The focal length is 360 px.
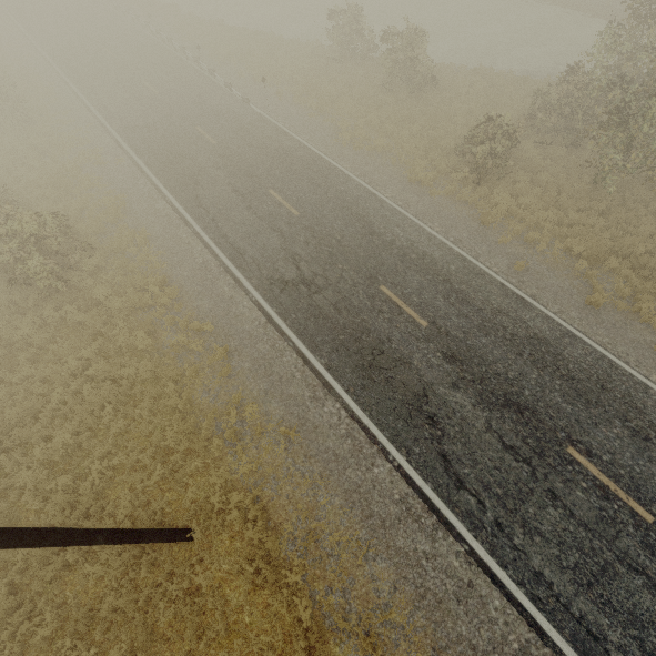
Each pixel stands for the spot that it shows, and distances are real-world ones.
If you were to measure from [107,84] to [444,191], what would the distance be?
22.5 metres

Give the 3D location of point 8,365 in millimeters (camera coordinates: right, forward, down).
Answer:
(-10179, 11595, 1232)

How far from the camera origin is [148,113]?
822 inches

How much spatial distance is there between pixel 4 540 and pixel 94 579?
5410 millimetres

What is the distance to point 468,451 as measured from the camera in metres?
9.35

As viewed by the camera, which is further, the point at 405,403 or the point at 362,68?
the point at 362,68

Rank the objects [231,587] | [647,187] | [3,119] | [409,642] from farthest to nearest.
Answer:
[3,119]
[647,187]
[231,587]
[409,642]

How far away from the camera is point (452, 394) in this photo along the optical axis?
10.3m

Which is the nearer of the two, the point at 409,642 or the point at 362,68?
the point at 409,642

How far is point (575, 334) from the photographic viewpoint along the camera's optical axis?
1131 cm

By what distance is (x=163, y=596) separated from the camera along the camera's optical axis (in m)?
8.21

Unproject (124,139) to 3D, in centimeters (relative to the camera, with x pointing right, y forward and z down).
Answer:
(-1079, 1958, -1001)

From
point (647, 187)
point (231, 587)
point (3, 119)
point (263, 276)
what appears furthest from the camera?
point (3, 119)

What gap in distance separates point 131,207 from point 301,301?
32.6 feet

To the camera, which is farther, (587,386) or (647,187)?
(647,187)

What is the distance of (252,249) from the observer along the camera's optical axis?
14233mm

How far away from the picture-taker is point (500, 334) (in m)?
11.3

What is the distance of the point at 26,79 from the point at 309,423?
30987 mm

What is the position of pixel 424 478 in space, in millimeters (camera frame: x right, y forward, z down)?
(2537, 9092, 3961)

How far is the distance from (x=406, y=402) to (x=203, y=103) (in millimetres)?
21038

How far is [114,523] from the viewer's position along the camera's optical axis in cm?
920

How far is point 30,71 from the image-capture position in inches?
1011

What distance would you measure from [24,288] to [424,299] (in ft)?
49.3
